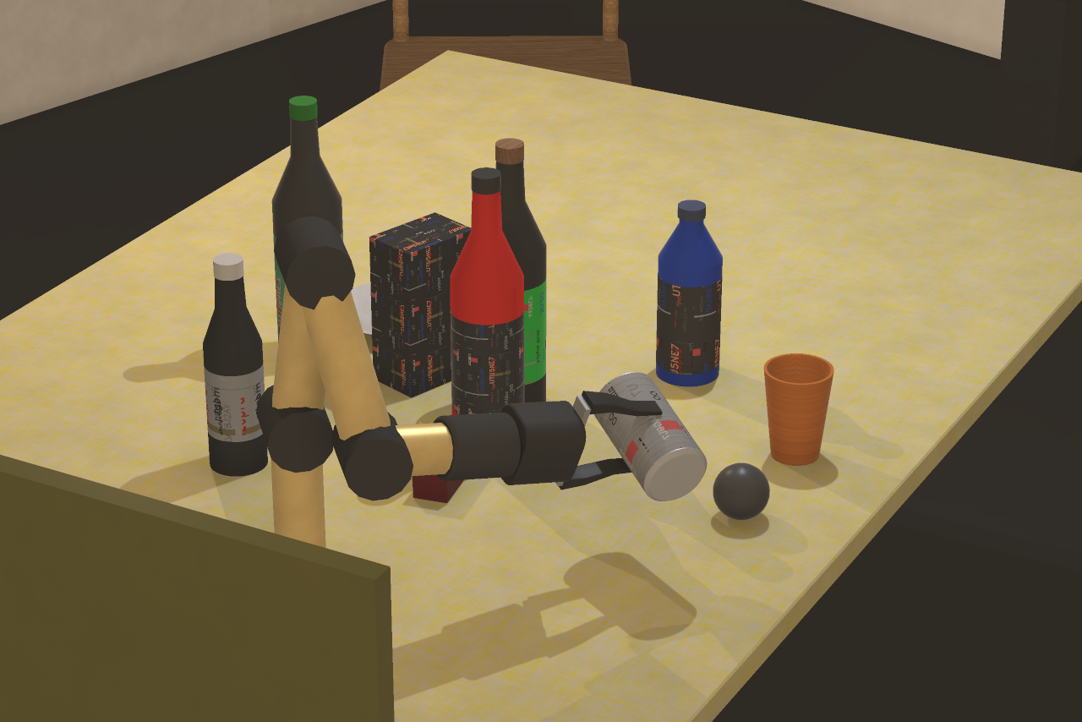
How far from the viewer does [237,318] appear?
283.5cm

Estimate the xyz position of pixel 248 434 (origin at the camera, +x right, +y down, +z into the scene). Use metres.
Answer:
(-0.298, 0.075, 2.882)

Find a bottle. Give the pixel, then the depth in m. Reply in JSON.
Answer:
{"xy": [689, 302], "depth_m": 3.036}

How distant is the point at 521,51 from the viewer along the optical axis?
508.1cm

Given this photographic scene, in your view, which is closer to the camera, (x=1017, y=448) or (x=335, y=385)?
(x=335, y=385)

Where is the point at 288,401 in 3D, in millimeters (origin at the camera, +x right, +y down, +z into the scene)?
(-229, 36, 2569)

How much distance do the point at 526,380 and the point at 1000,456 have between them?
6.114ft

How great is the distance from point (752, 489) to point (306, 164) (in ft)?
2.04

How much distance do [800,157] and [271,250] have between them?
0.72 metres

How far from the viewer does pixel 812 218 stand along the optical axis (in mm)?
3491

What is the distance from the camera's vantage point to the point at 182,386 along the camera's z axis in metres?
3.08

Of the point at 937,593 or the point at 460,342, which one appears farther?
the point at 937,593

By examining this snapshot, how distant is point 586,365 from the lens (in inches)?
123.12

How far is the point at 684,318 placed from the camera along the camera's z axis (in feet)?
9.99

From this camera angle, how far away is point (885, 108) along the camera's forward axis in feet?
19.98

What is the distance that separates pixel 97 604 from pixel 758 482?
0.93 metres

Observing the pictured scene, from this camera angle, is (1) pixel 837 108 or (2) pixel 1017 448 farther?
(1) pixel 837 108

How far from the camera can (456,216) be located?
3.50 metres
